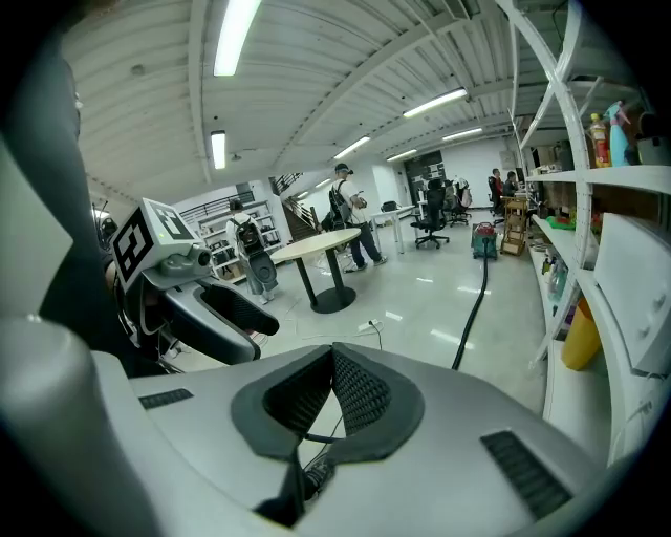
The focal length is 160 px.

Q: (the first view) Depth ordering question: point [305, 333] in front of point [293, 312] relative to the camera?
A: Yes
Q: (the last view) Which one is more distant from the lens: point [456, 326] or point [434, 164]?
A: Point [434, 164]
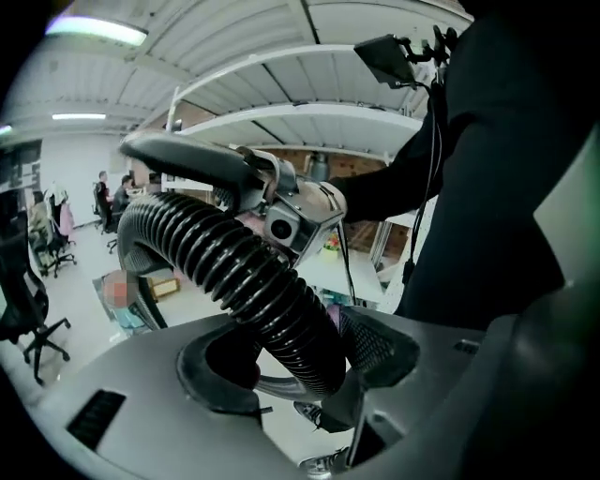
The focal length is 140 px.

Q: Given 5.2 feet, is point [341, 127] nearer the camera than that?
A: Yes
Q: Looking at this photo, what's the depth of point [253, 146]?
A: Approximately 4.3 feet
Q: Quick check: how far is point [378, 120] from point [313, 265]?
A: Approximately 3.0 feet
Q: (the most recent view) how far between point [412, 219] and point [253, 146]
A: Approximately 5.1 feet
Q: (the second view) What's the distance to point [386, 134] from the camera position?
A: Approximately 2.0 feet
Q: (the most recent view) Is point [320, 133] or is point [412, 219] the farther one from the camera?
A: Point [320, 133]
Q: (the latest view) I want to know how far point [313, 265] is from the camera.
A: Approximately 3.2 feet
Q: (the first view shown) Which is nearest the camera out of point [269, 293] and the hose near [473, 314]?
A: The hose near [473, 314]
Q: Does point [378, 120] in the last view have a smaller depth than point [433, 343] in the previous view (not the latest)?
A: Yes
